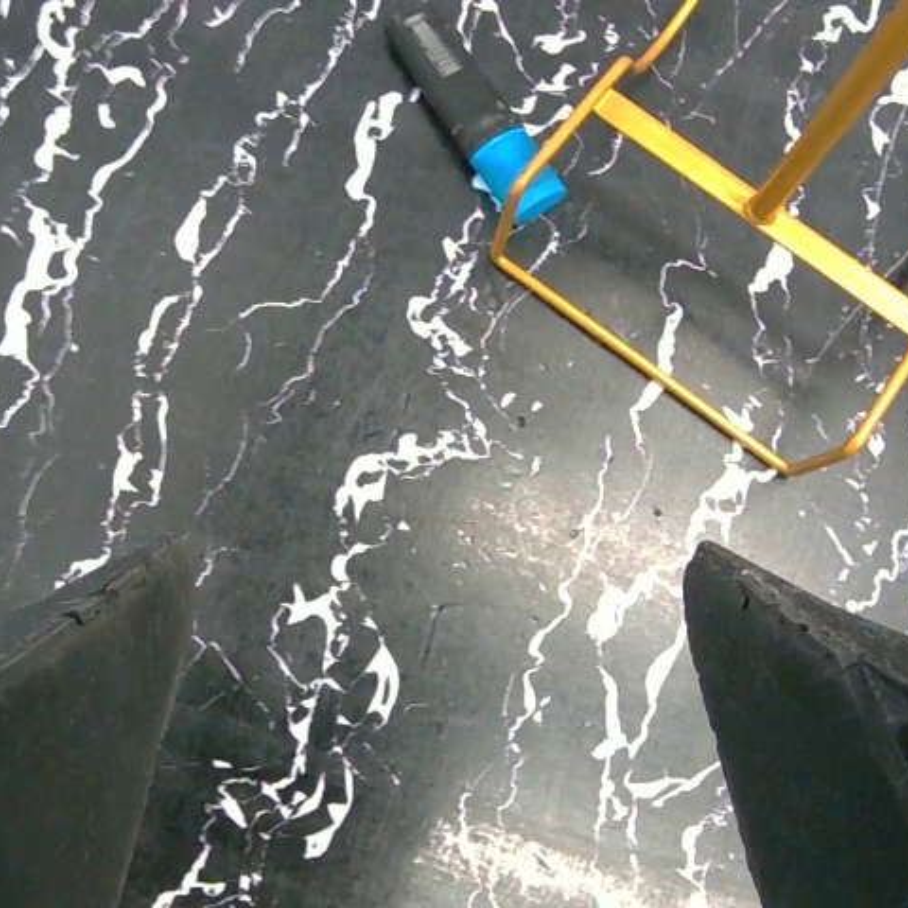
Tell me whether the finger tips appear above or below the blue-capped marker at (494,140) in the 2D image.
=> below
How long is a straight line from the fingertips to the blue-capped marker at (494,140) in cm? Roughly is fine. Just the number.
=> 23
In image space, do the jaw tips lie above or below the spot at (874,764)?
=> above
